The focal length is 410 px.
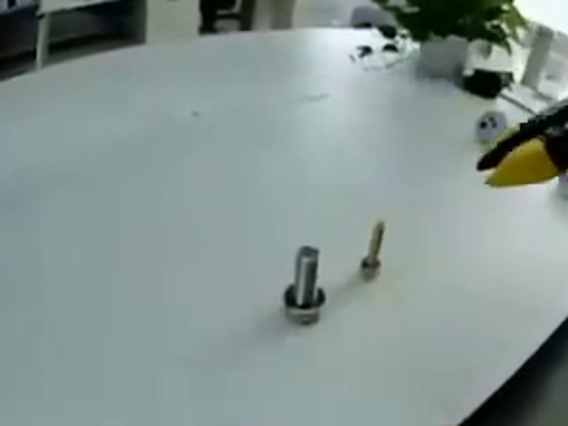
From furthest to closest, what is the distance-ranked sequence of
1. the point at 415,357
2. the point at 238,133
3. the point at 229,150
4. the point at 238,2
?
the point at 238,2, the point at 238,133, the point at 229,150, the point at 415,357

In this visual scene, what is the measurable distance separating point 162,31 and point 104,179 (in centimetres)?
284.7

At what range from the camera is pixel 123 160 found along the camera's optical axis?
1.796 ft

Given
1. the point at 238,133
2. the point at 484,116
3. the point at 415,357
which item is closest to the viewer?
the point at 415,357

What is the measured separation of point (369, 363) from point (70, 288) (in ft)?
0.944

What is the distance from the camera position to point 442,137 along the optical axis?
678 mm

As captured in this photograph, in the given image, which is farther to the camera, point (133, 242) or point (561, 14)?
point (561, 14)

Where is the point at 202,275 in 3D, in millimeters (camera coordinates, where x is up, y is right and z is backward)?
(-58, -78, -378)

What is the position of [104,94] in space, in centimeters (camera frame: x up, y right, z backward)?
(24.8, -37.7, -76.5)

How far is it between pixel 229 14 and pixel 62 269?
4.372m

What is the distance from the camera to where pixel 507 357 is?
30.5cm

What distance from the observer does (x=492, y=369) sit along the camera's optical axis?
0.297m

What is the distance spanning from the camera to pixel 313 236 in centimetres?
43.1

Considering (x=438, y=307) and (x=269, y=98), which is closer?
(x=438, y=307)

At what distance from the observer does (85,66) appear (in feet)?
3.144

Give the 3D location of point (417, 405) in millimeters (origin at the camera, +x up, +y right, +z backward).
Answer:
(-146, 99, -272)

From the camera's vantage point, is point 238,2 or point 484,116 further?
point 238,2

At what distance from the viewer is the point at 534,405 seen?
271mm

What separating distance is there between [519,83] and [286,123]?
3.045ft

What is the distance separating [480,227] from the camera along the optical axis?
1.520 ft

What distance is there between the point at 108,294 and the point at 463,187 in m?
0.474

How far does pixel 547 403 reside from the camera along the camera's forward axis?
0.262m

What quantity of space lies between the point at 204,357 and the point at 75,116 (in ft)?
1.921
